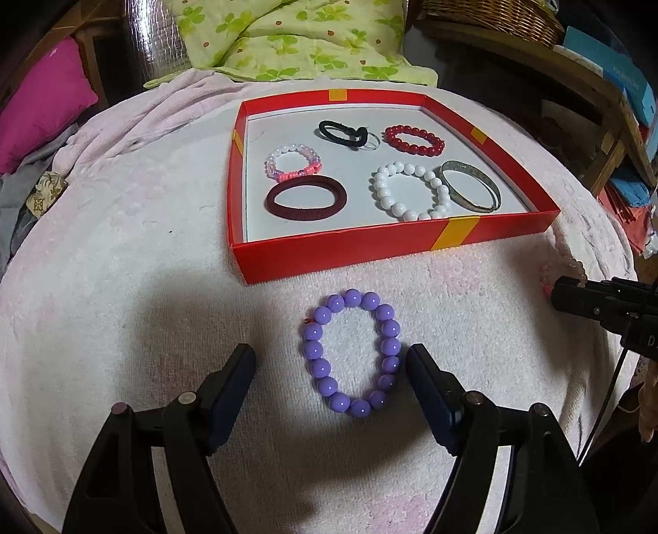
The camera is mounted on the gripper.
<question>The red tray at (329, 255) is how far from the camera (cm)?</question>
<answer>The depth is 13.0 cm.</answer>
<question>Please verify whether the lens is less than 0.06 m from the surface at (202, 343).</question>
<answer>No.</answer>
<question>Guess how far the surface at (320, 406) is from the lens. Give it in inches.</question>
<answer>Maybe 4.1 in.</answer>
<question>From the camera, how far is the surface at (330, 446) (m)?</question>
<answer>Its depth is about 0.095 m.</answer>
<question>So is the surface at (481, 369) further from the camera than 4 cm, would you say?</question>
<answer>Yes.</answer>
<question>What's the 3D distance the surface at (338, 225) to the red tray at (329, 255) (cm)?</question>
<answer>Straight line: 3.4 cm.</answer>
